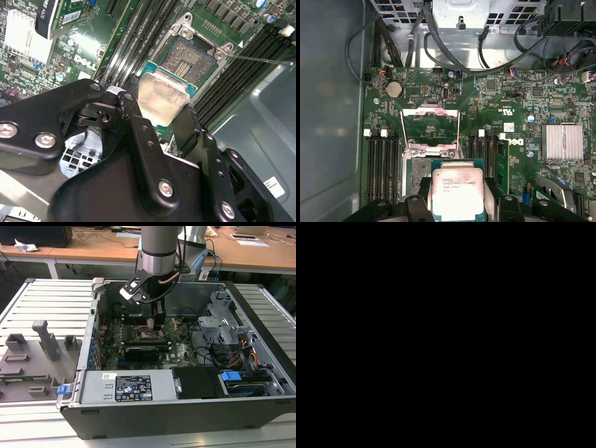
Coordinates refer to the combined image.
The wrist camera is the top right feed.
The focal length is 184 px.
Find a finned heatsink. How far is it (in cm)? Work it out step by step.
Location: (562, 141)
Endpoints: (542, 142), (582, 142)
Size in pixels = 582 - 542 = 40 px
Physical size ≈ 4.7 cm
Distance from the camera = focal length × physical size / size in pixels = 184 × 4.7 / 40 = 21.6 cm
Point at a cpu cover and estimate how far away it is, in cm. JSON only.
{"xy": [421, 111], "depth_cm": 23.1}
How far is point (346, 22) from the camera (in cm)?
19.5
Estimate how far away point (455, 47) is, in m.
0.251
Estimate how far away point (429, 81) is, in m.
0.235
